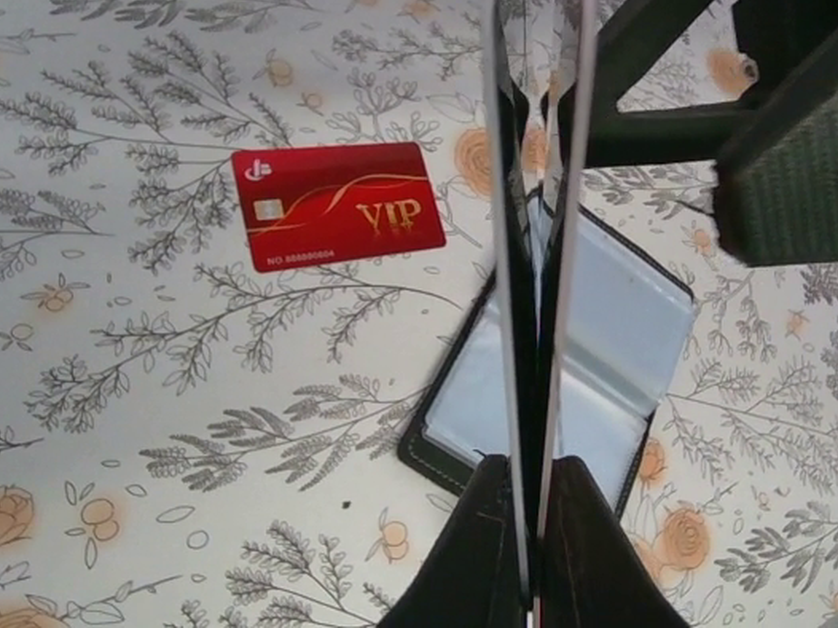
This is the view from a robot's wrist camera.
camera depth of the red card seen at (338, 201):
29.9 cm
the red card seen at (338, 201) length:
8.3 cm
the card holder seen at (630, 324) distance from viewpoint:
33.0 cm
